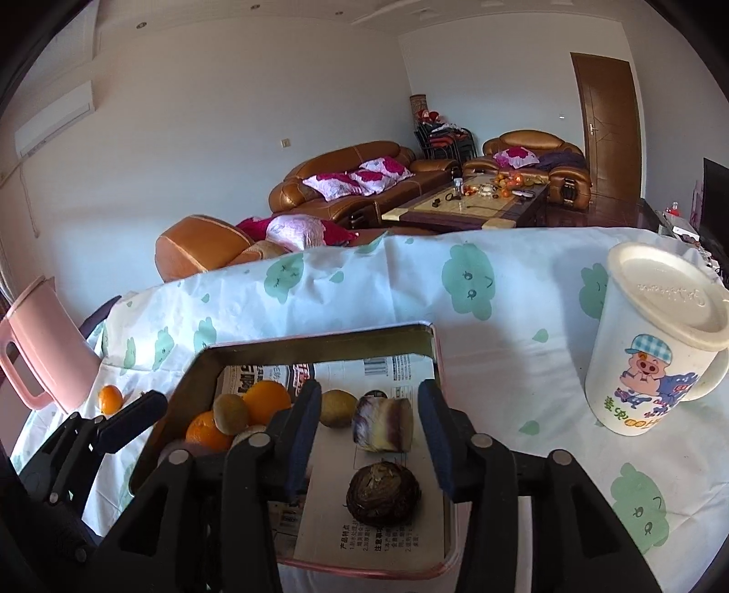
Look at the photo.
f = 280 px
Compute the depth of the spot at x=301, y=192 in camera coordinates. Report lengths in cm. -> Maybe 230 cm.
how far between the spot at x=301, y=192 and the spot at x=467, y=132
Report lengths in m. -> Close to 2.73 m.
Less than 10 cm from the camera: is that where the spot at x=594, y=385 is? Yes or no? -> no
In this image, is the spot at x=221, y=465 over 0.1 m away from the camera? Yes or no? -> no
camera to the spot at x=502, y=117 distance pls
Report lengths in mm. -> It's about 2890 mm away.
